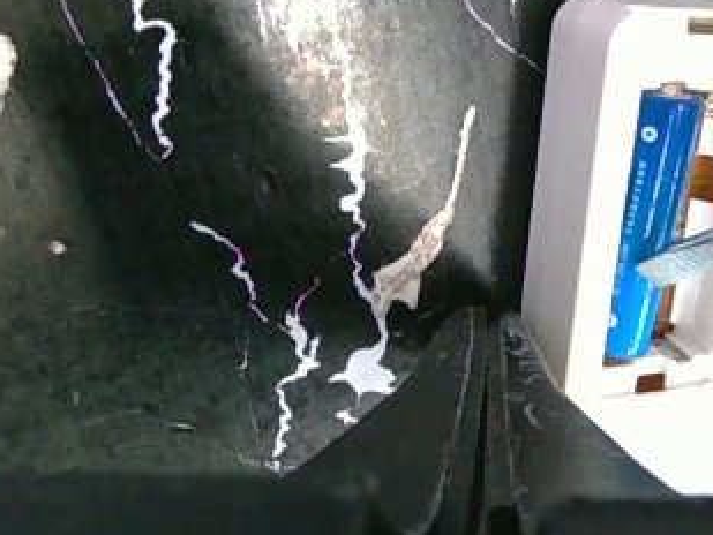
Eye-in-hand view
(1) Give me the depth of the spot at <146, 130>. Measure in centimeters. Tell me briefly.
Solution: 12.6 centimeters, roughly.
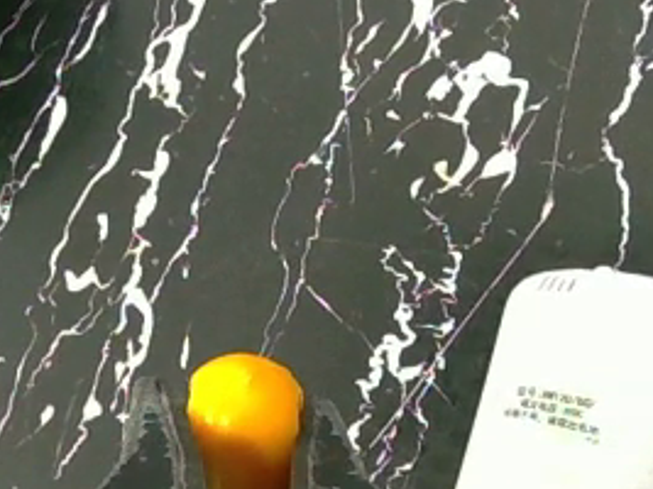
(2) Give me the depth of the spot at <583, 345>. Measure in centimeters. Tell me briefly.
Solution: 20.1 centimeters, roughly.
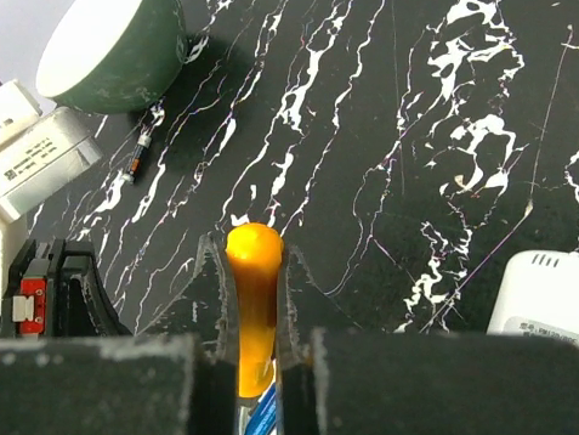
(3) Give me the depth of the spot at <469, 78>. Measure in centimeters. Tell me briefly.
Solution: 24.6 centimeters, roughly.
